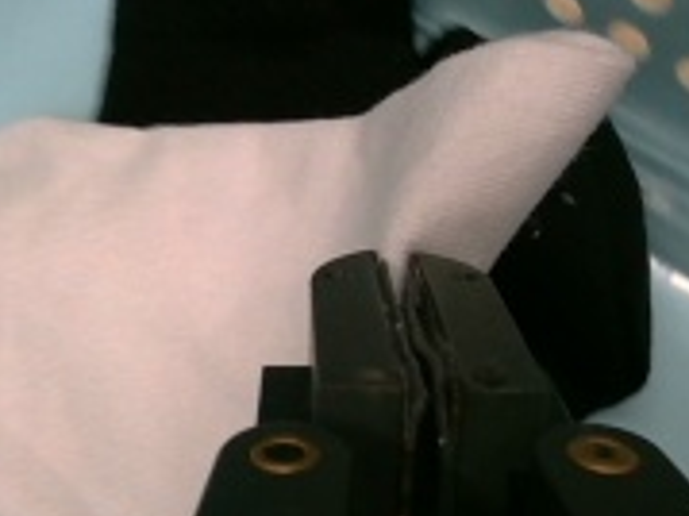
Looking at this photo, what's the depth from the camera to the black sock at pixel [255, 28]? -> Approximately 18 cm.
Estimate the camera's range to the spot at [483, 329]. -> Approximately 9 cm.
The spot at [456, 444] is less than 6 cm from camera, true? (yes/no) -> No.
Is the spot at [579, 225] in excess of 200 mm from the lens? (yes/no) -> No.
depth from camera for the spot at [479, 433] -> Approximately 8 cm.
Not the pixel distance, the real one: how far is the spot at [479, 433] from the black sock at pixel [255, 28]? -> Approximately 13 cm.
